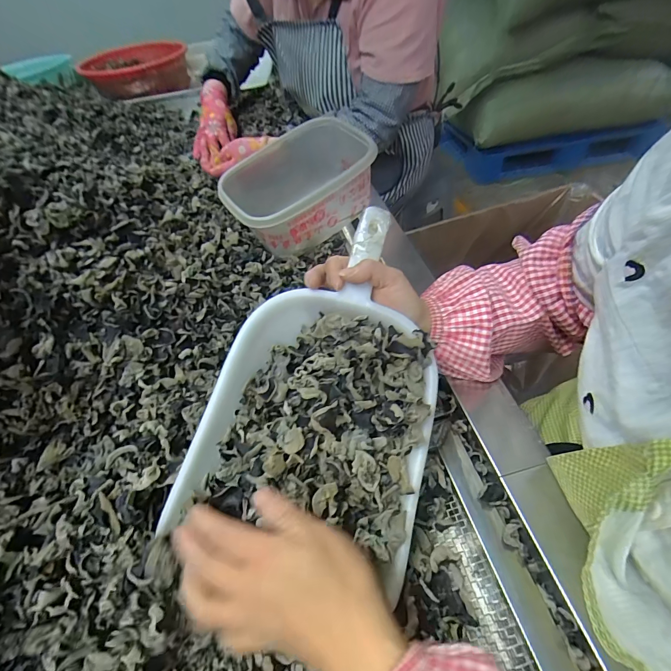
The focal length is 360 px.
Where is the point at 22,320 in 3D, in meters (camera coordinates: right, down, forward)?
(-0.274, -0.014, 0.313)

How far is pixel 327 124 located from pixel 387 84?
0.177m

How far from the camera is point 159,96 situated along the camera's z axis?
1.062 meters

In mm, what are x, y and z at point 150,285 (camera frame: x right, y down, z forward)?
(-191, -52, 368)

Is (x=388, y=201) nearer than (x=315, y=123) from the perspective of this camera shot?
No

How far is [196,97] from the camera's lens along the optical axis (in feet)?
3.558

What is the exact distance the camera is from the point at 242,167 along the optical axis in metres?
0.514

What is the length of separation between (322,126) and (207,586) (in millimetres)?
561

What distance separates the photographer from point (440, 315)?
33.1 centimetres

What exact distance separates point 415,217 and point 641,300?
88.0 cm

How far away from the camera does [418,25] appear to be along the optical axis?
1.885 ft

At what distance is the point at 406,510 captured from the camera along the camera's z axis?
0.879 ft

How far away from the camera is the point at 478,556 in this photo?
292 mm

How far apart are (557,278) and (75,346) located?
1.475ft

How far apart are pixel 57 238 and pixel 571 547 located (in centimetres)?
53.8

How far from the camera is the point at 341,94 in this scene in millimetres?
712

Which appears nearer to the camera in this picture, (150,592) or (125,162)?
(150,592)

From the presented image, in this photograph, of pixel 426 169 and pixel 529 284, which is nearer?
pixel 529 284

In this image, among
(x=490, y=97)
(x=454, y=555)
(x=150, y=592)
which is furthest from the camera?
(x=490, y=97)

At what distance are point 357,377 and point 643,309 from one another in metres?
0.205

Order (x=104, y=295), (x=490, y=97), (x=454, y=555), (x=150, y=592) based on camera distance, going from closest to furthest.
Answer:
(x=150, y=592) → (x=454, y=555) → (x=104, y=295) → (x=490, y=97)

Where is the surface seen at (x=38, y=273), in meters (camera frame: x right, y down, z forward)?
(-0.273, -0.057, 0.329)

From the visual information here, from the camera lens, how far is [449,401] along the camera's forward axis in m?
0.356
